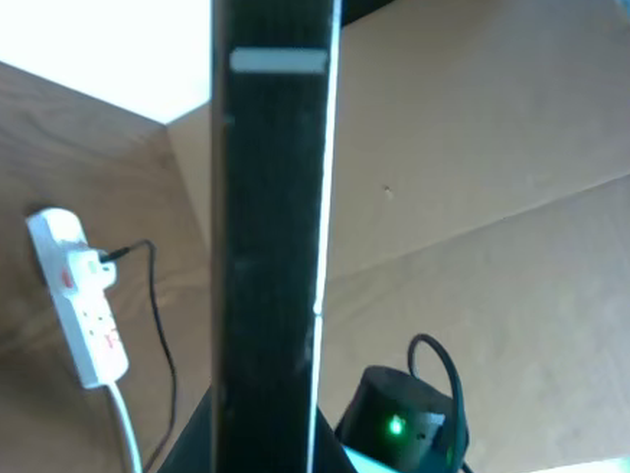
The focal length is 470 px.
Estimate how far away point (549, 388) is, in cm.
74.2
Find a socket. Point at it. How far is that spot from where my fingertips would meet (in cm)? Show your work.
Where the fingertips would meet: at (256, 410), depth ~ 9.5 cm
Socket: at (77, 277), depth ~ 49.0 cm
Forward = object depth - fingertip depth = 49.0 - 9.5 = 39.5 cm
Right of the fingertips ~ -19.2 cm
Down from the fingertips ~ 0.1 cm
Distance = sqrt(forward**2 + right**2 + down**2) = sqrt(39.5**2 + (-19.2)**2 + 0.1**2) = 43.9 cm
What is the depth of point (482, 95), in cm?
74.2
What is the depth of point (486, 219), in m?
0.758
